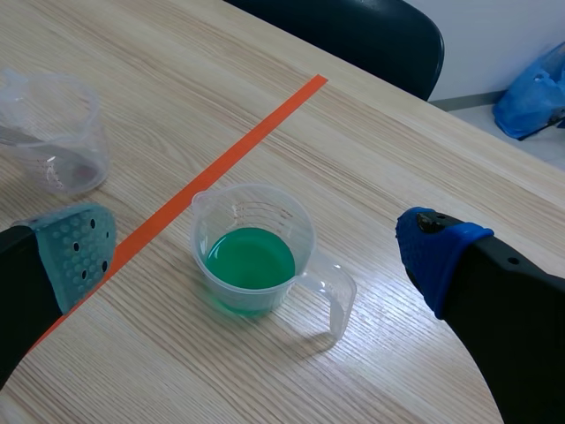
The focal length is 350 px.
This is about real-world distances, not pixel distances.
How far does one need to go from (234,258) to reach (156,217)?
0.321 feet

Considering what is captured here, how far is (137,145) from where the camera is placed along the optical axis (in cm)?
39.4

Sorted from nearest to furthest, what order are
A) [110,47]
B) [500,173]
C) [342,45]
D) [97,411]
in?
1. [97,411]
2. [500,173]
3. [110,47]
4. [342,45]

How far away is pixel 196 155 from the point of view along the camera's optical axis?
1.307ft

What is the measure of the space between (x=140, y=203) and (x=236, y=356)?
18.0 centimetres

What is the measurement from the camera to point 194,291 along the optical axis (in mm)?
310

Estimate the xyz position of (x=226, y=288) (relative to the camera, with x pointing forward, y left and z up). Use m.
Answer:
(0.242, 0.043, -0.055)

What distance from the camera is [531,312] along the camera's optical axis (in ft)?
0.219

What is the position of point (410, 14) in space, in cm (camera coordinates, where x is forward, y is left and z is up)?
(52.5, -18.8, 30.1)

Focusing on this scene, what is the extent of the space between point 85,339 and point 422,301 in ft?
0.987

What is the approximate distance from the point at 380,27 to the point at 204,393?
551 mm

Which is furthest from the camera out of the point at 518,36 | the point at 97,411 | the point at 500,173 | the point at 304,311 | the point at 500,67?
the point at 500,67

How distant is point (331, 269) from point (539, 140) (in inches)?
73.05

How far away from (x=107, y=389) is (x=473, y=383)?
30.3 cm

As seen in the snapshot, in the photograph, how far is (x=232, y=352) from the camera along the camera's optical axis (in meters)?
0.286

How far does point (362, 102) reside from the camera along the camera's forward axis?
0.495 meters

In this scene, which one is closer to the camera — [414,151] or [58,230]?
[58,230]

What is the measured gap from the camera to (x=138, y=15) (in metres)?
0.538

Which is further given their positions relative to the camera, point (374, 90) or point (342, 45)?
point (342, 45)

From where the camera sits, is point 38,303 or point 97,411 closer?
point 38,303

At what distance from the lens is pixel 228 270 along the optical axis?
306 mm

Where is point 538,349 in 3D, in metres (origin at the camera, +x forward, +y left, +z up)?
(0.066, -0.049, -0.027)

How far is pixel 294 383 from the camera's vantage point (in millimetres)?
279
